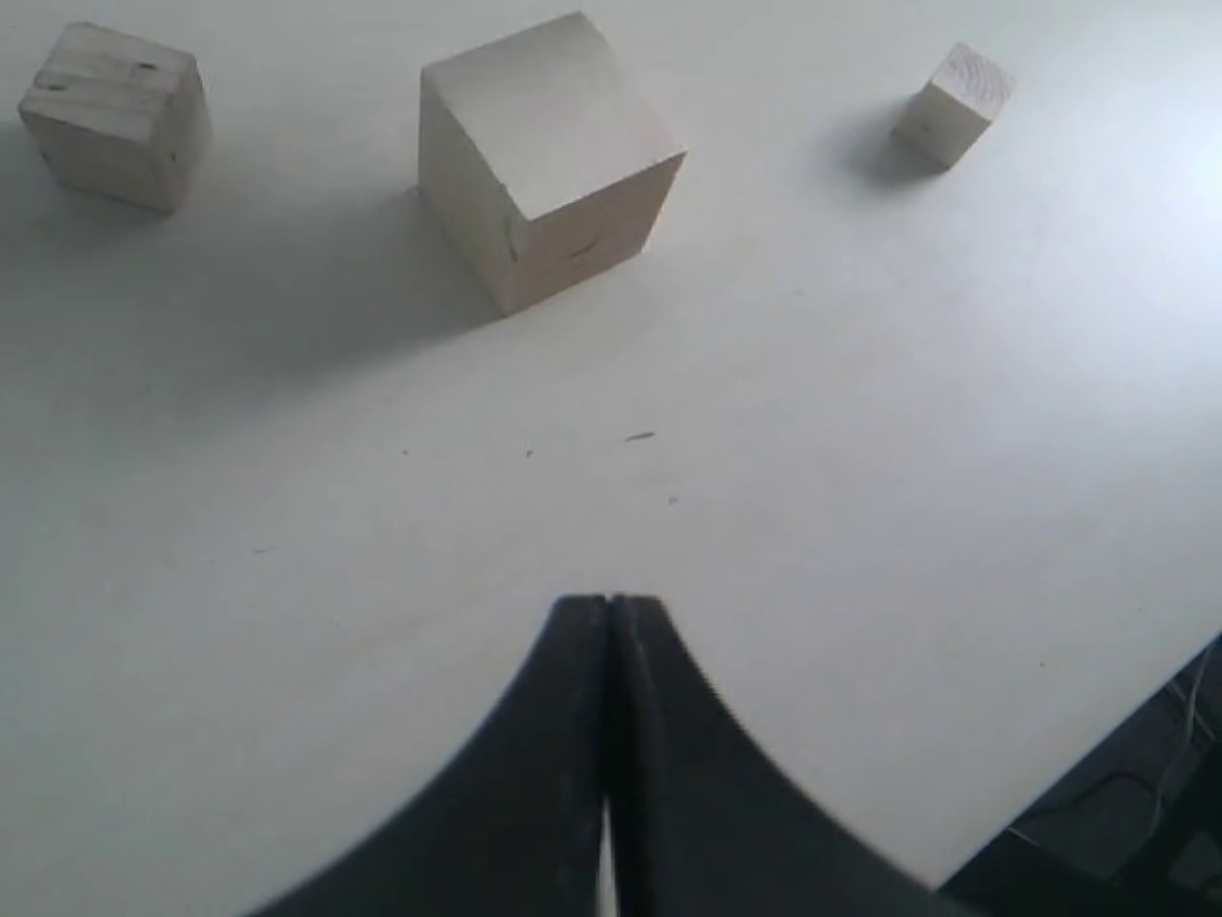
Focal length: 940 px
1. To centre the smallest cube near <957, 106> in the photo, should the camera be panned right or left?
Right.
2. Would you be wrong to say the smallest cube near <957, 106> is in neither the centre nor the right of the picture?
Yes.
3. If a lidar swept both from the same distance, which of the smallest cube near <957, 106> or the large pale wooden cube near <548, 161> would it hit with more beams?
The large pale wooden cube.
